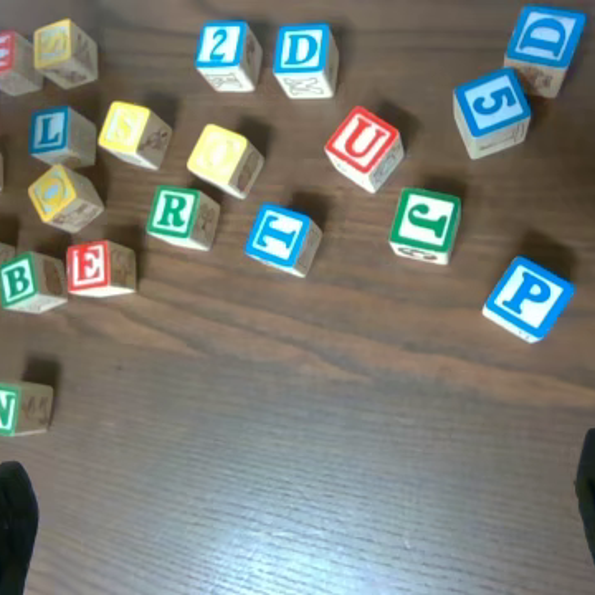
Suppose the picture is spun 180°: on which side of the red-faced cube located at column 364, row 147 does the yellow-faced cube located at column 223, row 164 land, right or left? right
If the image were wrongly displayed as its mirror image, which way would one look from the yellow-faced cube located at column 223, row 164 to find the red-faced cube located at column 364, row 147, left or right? left
